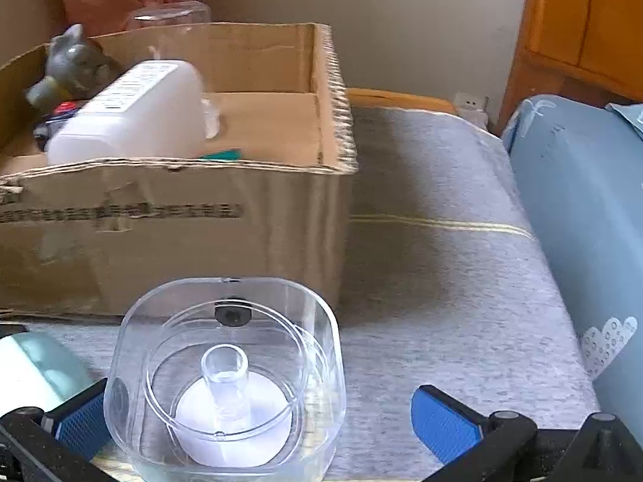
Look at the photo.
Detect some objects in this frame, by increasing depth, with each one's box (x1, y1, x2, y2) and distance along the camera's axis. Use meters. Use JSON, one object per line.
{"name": "white plastic bottle", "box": [46, 60, 214, 165], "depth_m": 0.182}
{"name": "clear plastic container", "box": [126, 1, 211, 31], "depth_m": 0.236}
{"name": "gray toy figurine", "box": [26, 24, 123, 116], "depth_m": 0.284}

